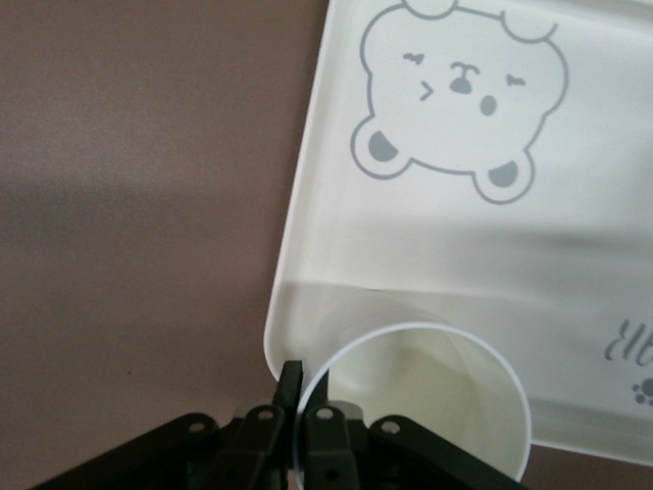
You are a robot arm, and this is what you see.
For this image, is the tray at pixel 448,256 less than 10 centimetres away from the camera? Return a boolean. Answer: False
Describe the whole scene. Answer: A white tray printed with a grey cartoon bear face, some partly visible lettering and a paw print lies on a plain brown surface. A white cup is at the tray's lower edge, with the black fingers of a gripper on either side of its rim. A soft shadow falls across the lower part of the scene.
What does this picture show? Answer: A black gripper is at the rim of a white cup, next to a white tray with a cartoon bear face on a brown surface.
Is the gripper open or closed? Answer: Nearly closed, on the cup's rim
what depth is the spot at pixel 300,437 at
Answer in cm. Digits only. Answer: 12.5
